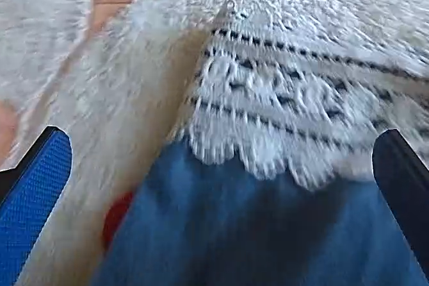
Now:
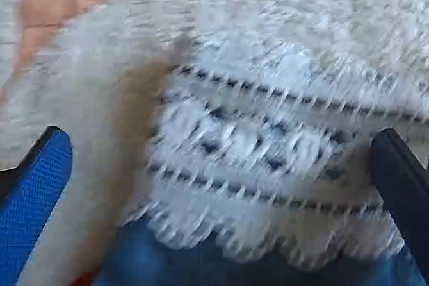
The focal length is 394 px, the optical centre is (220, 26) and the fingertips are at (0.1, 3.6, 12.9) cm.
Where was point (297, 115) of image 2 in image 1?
[306, 66]
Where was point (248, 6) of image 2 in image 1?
out of view
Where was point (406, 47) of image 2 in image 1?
[401, 26]
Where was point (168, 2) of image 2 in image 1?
out of view
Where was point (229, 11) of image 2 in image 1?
out of view
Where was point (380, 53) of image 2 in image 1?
[378, 28]
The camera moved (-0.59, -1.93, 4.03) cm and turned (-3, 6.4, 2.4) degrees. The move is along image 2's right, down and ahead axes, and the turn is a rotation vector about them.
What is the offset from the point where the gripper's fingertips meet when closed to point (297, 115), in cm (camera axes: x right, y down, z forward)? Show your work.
Same point in image 1: (306, 66)
Lens distortion: small
Corrected for the turn = (306, 66) rotated by (3, -6.4, -2.4) degrees = (262, 42)
Shift in y = 42 − 115 = -73 px
Pixels from centre = 42 − 26 = 16 px
Depth = (focal length × move down − pixels from centre × move ahead) ÷ shift = (394 × (-1.93) − 16 × 4.03) ÷ (-73) = (-760.42 − 64.48) ÷ (-73) = -824.9 ÷ (-73) = 11.3 cm
Right of the camera = (x − centre x) × depth ÷ focal length = (297 − 220) × 11.3 ÷ 394 = 2.2 cm
Down from the camera = (y − centre y) × depth ÷ focal length = (115 − 26) × 11.3 ÷ 394 = 2.6 cm
Offset = (right, down, depth) − fingertips = (2.2, 2.6, 11.3) − (0.1, 3.6, 12.9) = (2.1, -1.0, -1.6) cm
Between the fingers? maybe
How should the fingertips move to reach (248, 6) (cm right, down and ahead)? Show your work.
Same point in image 1: out of view, so can't triangulate
Depth ≈ 15.0 cm
Right of the camera = (x − centre x) × depth ÷ focal length = (248 − 220) × 15.0 ÷ 394 = 1.1 cm
Down from the camera = (y − centre y) × depth ÷ focal length = (6 − 26) × 15.0 ÷ 394 = -0.8 cm
Offset = (right, down, depth) − fingertips = (1.1, -0.8, 15.0) − (0.1, 3.6, 12.9) = (1.0, -4.4, 2.1) cm
Between the fingers? no
